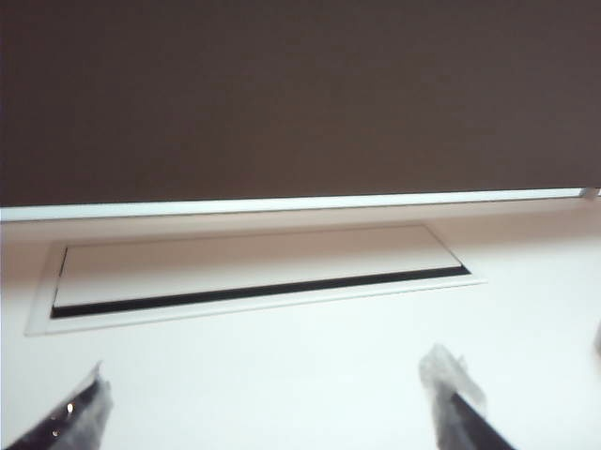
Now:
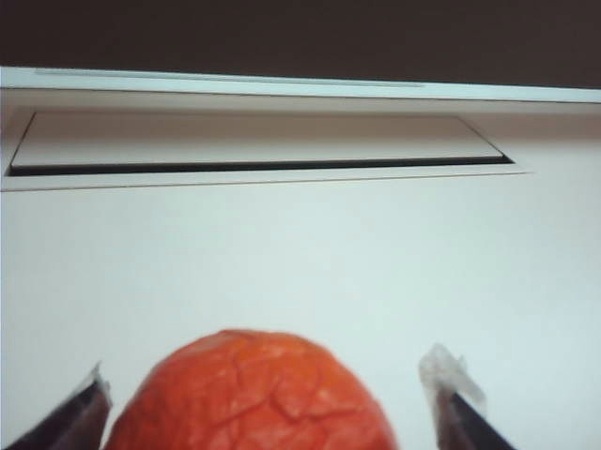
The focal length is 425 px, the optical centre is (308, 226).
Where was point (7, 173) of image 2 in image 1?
[50, 315]
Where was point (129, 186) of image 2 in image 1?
[150, 321]
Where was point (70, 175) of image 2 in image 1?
[102, 313]
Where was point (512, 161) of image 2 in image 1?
[469, 271]
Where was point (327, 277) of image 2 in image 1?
[314, 405]
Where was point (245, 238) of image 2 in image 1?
[247, 369]
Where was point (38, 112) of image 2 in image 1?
[69, 247]
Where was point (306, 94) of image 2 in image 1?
[295, 208]
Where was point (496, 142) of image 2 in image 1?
[455, 251]
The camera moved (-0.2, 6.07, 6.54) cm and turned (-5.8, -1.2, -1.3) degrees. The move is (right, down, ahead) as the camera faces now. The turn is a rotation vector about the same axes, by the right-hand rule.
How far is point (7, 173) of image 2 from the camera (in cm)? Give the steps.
In image 1: (50, 315)
Lens distortion: small
With the camera's turn undone = (50, 315) rotated by (5.8, 1.2, 1.3) degrees = (64, 264)
Disparity in y = 264 - 173 = 91 px
Pixels from centre = 264 - 226 = 38 px
Depth = (focal length × move down - pixels from centre × move ahead) / disparity = (425 × 6.07 - 38 × 6.54) / 91 = (2579.75 - 248.52) / 91 = 2331.23 / 91 = 25.6 cm
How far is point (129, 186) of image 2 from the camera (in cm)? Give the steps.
In image 1: (150, 321)
Lens distortion: small
With the camera's turn undone = (150, 321) rotated by (5.8, 1.2, 1.3) degrees = (161, 273)
Disparity in y = 273 - 186 = 87 px
Pixels from centre = 273 - 226 = 47 px
Depth = (focal length × move down - pixels from centre × move ahead) / disparity = (425 × 6.07 - 47 × 6.54) / 87 = (2579.75 - 307.38) / 87 = 2272.37 / 87 = 26.1 cm
